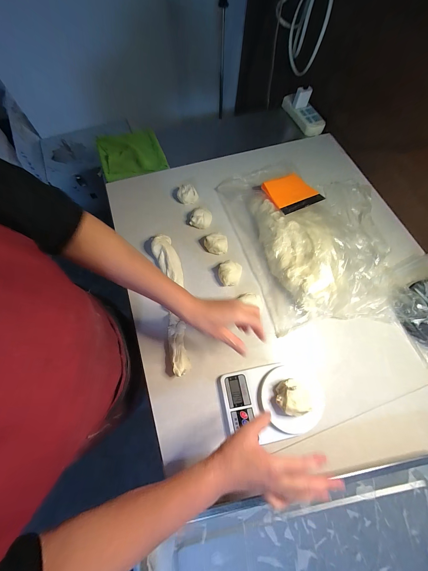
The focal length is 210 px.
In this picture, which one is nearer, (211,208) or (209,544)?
(209,544)

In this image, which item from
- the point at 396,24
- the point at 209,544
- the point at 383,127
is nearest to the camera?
the point at 209,544

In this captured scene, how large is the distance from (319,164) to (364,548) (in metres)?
0.962

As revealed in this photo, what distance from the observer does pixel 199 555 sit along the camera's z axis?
369 mm

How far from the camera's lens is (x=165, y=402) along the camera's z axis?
0.455 m

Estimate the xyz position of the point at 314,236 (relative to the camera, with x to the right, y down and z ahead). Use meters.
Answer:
(0.248, -0.122, 0.529)

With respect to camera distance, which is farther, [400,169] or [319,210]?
[400,169]

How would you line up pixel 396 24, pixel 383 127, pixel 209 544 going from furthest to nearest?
pixel 383 127, pixel 396 24, pixel 209 544

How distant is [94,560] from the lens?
227 mm

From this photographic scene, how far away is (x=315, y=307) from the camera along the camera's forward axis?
0.492 m

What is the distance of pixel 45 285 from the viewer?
22.1 cm

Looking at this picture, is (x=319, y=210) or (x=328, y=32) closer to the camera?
(x=319, y=210)

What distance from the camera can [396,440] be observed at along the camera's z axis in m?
0.436

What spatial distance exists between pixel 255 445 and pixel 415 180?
36.74 inches

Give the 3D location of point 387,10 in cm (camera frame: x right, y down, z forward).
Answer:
(44.4, -70.4, 54.8)

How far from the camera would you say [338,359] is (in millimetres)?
507

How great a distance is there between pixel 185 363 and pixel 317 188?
2.197ft

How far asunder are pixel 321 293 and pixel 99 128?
62.84 inches

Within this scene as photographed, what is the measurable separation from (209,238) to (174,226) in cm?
13.0

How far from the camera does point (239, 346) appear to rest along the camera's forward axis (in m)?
0.371

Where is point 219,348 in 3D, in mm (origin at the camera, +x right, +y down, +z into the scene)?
(14, 145, 494)

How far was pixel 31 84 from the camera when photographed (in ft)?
3.609
